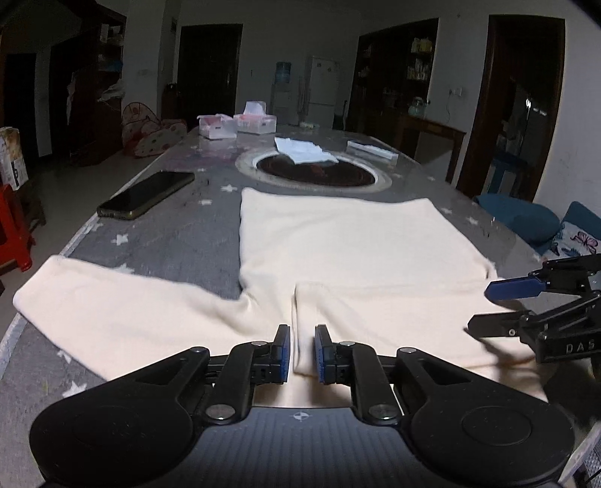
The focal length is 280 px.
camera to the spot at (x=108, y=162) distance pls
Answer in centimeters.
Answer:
about 269.6 cm
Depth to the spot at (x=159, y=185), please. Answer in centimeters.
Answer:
about 36.6 cm
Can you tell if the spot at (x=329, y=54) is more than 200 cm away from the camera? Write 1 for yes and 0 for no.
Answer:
1
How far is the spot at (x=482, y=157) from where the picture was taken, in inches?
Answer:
about 81.6 in
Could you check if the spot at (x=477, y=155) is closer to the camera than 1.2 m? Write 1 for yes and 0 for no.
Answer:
0
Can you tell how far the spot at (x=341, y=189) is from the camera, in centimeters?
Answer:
about 44.4 cm
